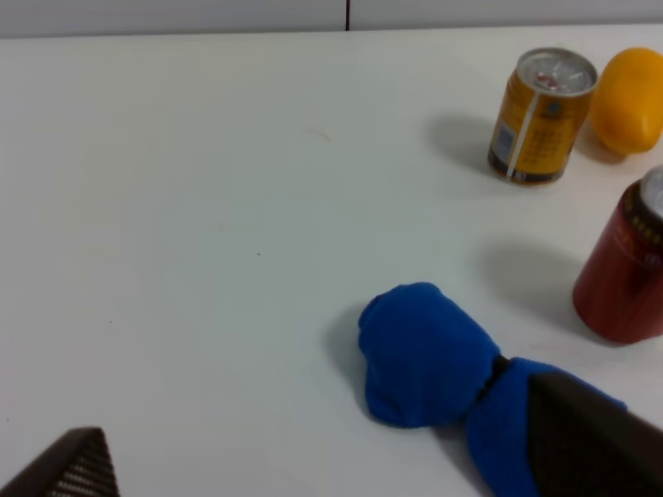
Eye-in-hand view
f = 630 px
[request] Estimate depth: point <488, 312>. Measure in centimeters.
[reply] 45.1 cm
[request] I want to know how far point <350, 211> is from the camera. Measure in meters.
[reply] 0.522 m
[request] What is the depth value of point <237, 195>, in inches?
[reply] 21.1 in
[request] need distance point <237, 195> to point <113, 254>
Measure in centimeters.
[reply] 11.1 cm
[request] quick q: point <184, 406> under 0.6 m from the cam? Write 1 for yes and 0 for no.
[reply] 1
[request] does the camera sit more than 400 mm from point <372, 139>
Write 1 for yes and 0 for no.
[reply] 1
